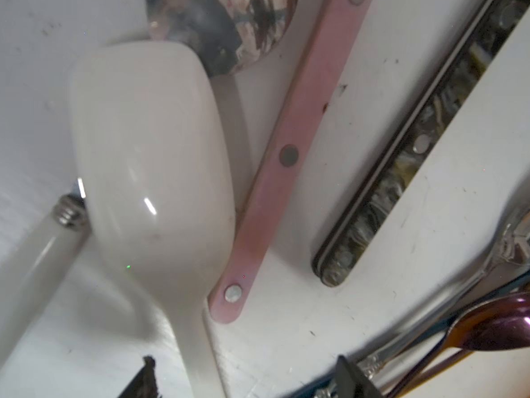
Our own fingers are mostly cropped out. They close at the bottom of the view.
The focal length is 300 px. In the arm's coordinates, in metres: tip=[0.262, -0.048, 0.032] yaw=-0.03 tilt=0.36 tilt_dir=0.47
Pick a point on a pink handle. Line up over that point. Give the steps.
Pink handle: at (325, 56)
Spot straight below the gripper: (229, 332)
Error right in the picture ≈ 0.028 m
Error up in the picture ≈ 0.089 m
Picture right, in the arm's axes = (cos(yaw), sin(yaw)) = (cos(-0.03), sin(-0.03)) = (1.000, -0.030)
Picture up, in the arm's axes = (-sin(yaw), cos(yaw)) = (0.030, 1.000)
Move = error right × picture right + error up × picture up = 0.028 × (1.000, -0.030) + 0.089 × (0.030, 1.000) = (0.031, 0.088) m
Target = tip + move = (0.262, -0.048) + (0.031, 0.088) = (0.293, 0.040) m
Length of the move = √(0.031² + 0.088²) = 0.093 m
Lined up already (within 0.02 m)? 0.093 ≥ 0.02, so no
